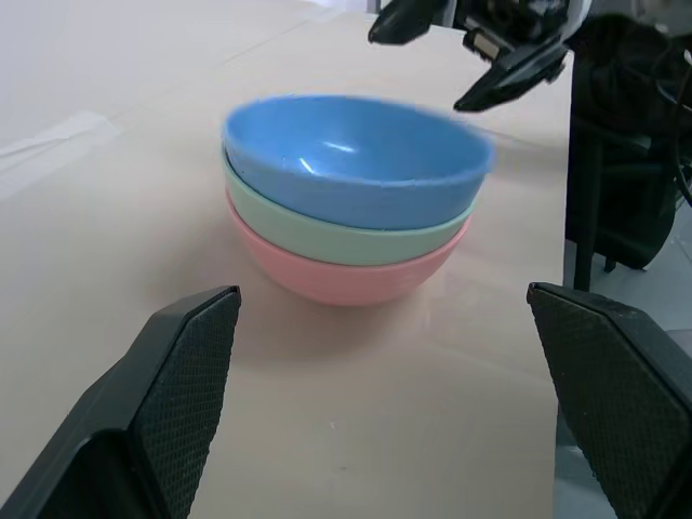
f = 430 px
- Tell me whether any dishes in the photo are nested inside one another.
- Yes, they are.
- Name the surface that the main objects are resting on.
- A pale tabletop.
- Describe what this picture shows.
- Three bowls, blue, green and pink, are stacked together between the dark jaws of a gripper, with another robotic gripper visible behind them.
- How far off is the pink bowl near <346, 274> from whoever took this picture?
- 7.7 inches
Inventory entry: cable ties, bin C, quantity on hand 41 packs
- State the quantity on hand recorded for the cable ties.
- The entry lists 41 packs of cable ties on hand.
